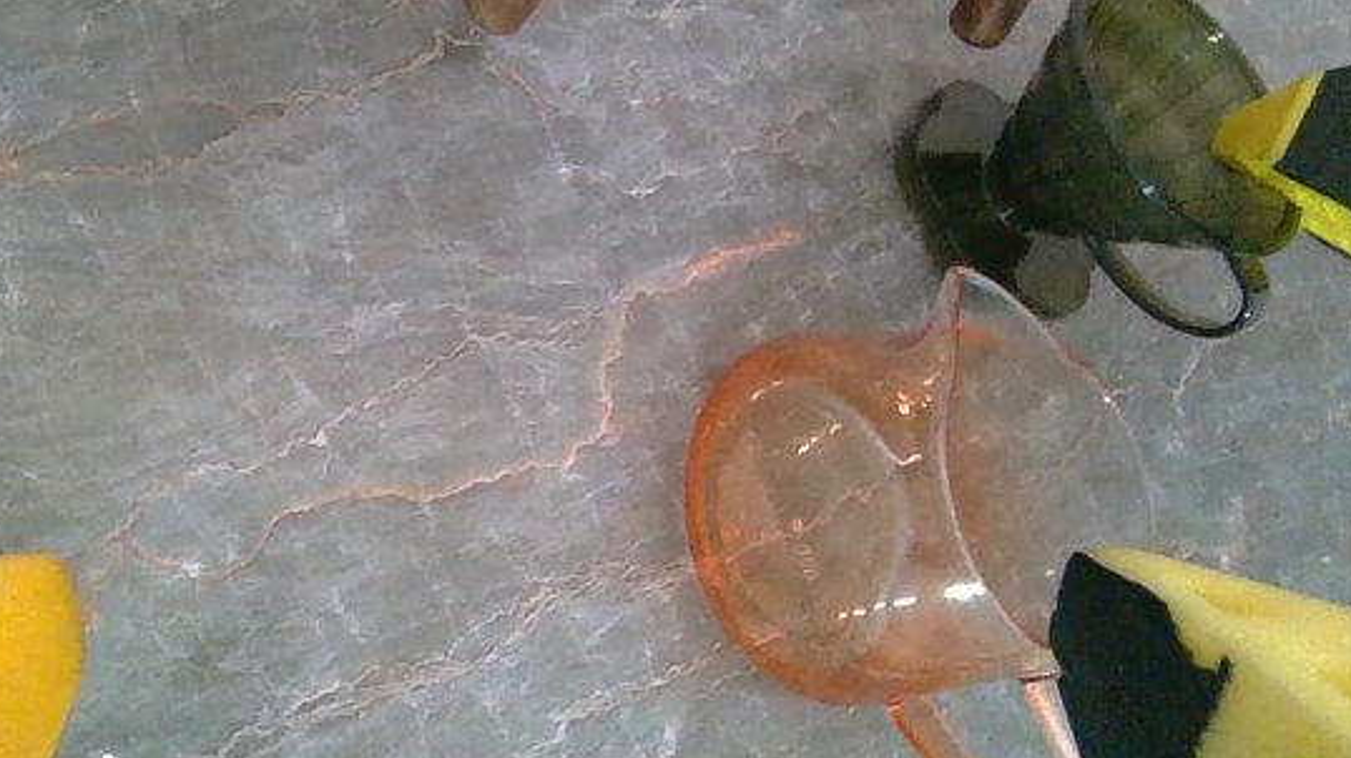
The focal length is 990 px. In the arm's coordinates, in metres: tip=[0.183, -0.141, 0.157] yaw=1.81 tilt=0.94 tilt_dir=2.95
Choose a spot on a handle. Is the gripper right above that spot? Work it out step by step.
Handle: at (922, 721)
Going straight down, the gripper lands at: (236, 619)
Offset right in the image ≈ 0.202 m
Offset up in the image ≈ -0.030 m
Image right, in the arm's axes = (cos(yaw), sin(yaw)) = (cos(1.81), sin(1.81)) = (-0.237, 0.972)
Image up, in the arm's axes = (-sin(yaw), cos(yaw)) = (-0.972, -0.237)
Move = offset right × image right + offset up × image up = 0.202 × (-0.237, 0.972) + (-0.030) × (-0.972, -0.237) = (-0.019, 0.203) m
Goal = tip + move = (0.183, -0.141) + (-0.019, 0.203) = (0.164, 0.062) m
Distance to move = √((-0.019)² + 0.203²) = 0.204 m
Lined up (within 0.02 m)? 0.204 ≥ 0.02, so no
